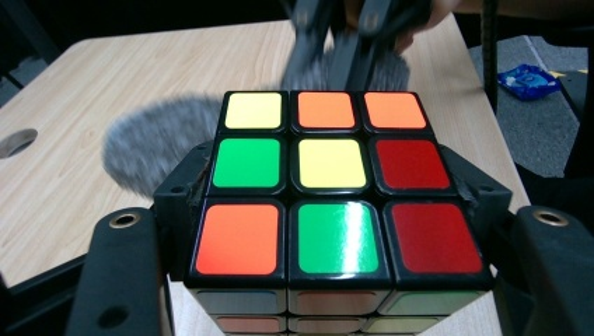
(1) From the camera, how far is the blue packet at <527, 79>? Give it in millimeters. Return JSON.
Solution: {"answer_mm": 1265}
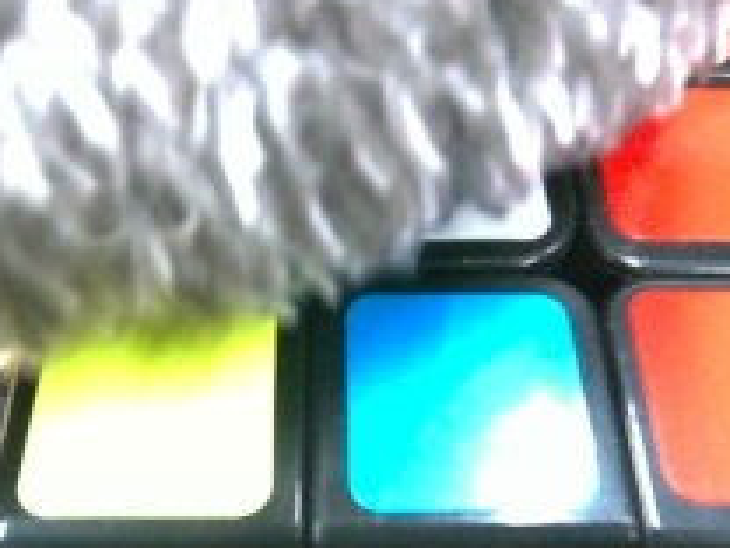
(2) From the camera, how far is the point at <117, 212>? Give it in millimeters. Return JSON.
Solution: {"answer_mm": 65}
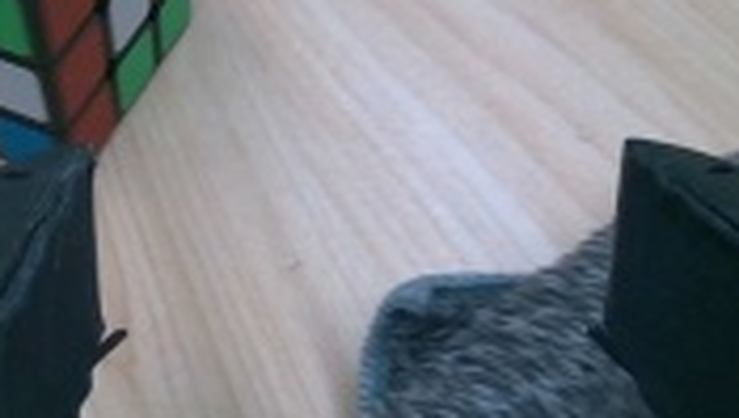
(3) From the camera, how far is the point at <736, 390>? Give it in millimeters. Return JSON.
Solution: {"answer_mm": 81}
